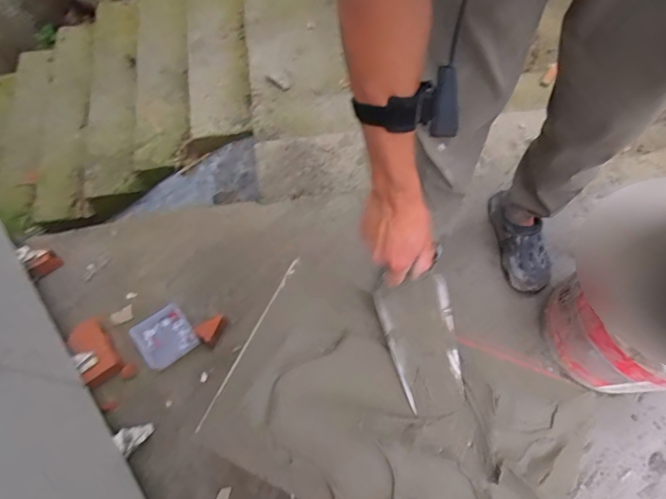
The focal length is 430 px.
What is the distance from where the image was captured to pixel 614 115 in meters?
0.616

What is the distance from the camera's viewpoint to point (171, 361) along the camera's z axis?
98.7cm

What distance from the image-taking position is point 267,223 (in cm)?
111.1

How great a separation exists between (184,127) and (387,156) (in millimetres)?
1929

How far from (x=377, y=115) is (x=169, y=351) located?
79.6cm

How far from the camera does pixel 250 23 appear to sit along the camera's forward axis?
6.372 feet

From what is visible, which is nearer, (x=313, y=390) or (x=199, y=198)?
(x=313, y=390)

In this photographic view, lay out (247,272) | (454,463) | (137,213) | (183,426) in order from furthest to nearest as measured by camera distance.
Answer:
(137,213)
(247,272)
(183,426)
(454,463)

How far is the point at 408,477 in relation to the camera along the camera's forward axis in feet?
1.825

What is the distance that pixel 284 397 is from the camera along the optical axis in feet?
1.966

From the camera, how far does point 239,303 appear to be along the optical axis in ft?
3.454

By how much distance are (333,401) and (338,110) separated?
1.255m

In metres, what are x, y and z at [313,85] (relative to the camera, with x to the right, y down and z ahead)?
(-0.078, -0.692, 1.810)

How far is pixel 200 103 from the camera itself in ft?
6.428

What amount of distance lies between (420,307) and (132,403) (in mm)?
735

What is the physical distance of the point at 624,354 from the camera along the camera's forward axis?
2.298 ft

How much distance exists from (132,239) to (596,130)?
41.95 inches

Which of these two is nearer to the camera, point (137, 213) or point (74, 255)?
point (74, 255)

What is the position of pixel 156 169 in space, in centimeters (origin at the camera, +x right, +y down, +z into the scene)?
(-81.7, -37.5, 204.9)

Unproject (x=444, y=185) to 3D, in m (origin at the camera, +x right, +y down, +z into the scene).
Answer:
(0.217, -0.125, 0.817)

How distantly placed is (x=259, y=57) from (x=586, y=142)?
5.009 ft

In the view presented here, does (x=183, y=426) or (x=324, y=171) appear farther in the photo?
(x=324, y=171)

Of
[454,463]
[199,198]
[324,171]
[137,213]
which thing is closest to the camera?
[454,463]
